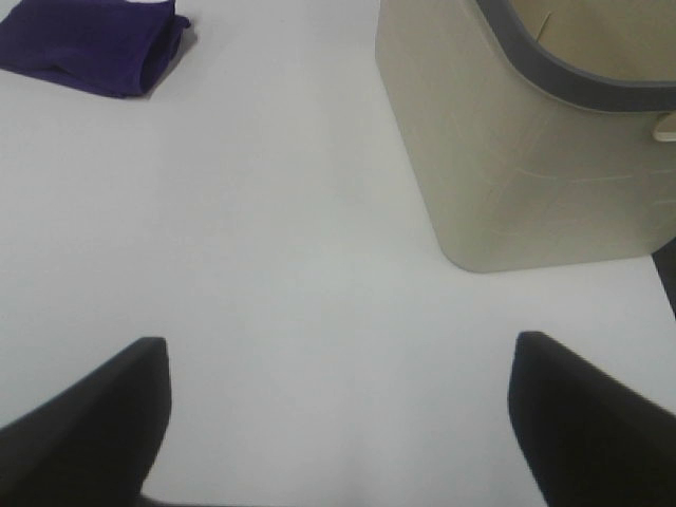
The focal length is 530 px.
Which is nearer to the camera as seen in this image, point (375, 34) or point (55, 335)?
point (55, 335)

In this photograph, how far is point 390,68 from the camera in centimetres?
51.7

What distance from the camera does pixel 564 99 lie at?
271 mm

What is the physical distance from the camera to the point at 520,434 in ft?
0.379

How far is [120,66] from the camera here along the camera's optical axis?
1.700ft

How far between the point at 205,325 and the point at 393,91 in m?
0.287

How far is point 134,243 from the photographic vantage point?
16.32 inches

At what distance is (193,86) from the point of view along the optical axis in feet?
1.730

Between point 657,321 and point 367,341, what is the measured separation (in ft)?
0.751

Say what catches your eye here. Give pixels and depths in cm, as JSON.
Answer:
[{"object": "beige bin", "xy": [528, 158], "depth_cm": 30.4}, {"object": "folded towel", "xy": [90, 44], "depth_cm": 52.8}]

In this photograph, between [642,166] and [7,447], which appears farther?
[642,166]

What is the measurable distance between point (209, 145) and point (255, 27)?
18.6 centimetres

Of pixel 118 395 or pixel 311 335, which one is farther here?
pixel 311 335

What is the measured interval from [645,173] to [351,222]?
0.215 m

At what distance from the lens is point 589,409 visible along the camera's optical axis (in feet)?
0.289

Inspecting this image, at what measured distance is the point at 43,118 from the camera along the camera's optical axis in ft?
1.585

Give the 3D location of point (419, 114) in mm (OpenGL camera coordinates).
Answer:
(69, 102, -445)

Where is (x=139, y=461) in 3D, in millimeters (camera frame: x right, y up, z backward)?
(-39, -44, -104)
